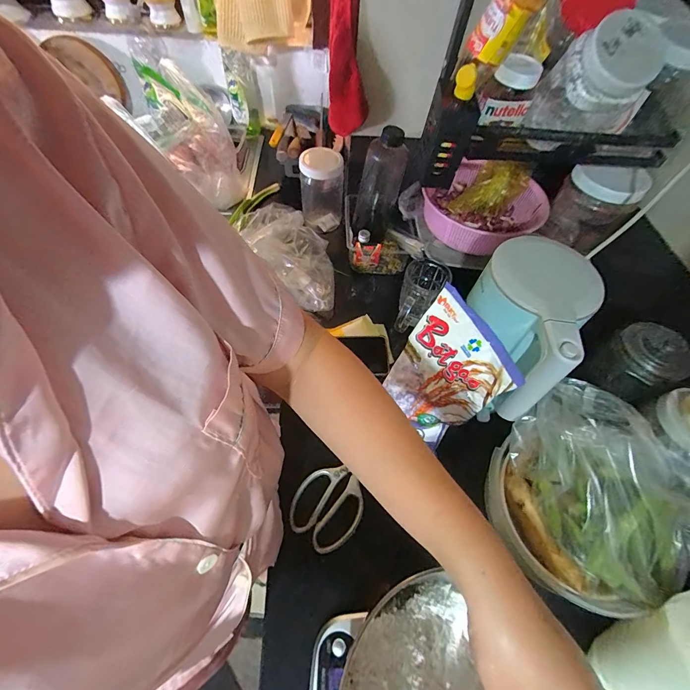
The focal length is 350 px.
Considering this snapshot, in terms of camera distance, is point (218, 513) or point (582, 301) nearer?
point (218, 513)

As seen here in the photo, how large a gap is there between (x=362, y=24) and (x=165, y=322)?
2.088 ft

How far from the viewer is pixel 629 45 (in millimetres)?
388

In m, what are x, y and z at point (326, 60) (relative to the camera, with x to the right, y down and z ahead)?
(-0.047, -0.741, 0.902)

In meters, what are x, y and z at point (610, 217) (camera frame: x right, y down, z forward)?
(0.428, -0.205, 0.557)

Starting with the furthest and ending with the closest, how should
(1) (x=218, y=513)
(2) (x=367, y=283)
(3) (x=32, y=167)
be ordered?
1. (2) (x=367, y=283)
2. (1) (x=218, y=513)
3. (3) (x=32, y=167)

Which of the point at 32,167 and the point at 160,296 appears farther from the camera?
the point at 160,296

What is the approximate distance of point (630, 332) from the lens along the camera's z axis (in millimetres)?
513

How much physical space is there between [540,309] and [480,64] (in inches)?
12.56

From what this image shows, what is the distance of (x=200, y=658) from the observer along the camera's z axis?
348 millimetres

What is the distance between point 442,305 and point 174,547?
40.2 centimetres

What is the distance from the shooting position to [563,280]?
0.397 metres

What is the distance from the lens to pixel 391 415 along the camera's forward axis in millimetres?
282

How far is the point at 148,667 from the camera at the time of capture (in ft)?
0.608

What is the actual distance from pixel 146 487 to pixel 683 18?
74.7 centimetres

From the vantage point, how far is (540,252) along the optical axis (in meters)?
0.424

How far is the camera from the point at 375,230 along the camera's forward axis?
0.791 meters

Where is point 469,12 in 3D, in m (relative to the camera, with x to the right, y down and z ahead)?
(0.189, -0.506, 0.526)

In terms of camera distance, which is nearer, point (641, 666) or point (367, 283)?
point (641, 666)

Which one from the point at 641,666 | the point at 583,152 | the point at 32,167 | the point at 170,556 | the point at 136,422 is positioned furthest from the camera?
the point at 583,152

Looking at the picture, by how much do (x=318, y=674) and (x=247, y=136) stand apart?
1173 mm

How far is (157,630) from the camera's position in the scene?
0.599 ft

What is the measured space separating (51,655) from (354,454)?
0.659ft
